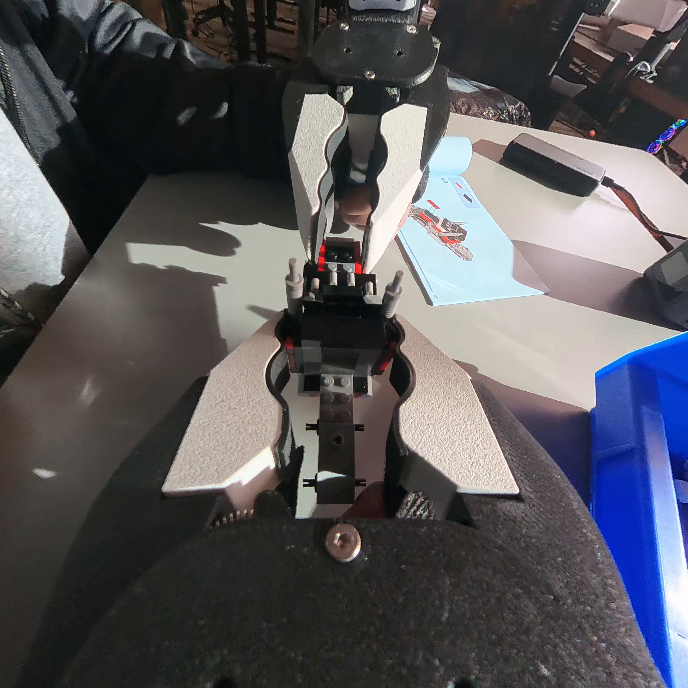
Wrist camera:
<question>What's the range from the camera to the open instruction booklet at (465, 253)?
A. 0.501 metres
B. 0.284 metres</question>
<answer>B. 0.284 metres</answer>
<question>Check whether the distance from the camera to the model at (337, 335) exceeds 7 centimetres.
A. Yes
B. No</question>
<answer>A. Yes</answer>
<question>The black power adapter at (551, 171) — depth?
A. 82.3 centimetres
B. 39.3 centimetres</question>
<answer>B. 39.3 centimetres</answer>
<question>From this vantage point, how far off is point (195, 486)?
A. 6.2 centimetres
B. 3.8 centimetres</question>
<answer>A. 6.2 centimetres</answer>
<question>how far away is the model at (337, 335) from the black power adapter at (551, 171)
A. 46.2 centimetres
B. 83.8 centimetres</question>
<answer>A. 46.2 centimetres</answer>
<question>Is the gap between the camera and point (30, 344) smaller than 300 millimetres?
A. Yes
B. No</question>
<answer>A. Yes</answer>
